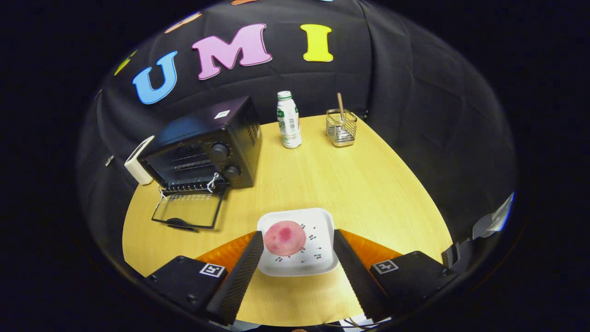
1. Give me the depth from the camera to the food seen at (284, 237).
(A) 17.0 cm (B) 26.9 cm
B
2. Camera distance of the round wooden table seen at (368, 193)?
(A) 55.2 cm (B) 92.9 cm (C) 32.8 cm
C
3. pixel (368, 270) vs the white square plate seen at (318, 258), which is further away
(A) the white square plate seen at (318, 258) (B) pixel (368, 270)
A
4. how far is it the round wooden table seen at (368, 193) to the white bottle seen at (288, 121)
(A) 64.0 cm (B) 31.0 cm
B
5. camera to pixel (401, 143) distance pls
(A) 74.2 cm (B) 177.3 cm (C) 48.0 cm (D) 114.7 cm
A
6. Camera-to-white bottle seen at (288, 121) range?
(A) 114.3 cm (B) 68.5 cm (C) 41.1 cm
C
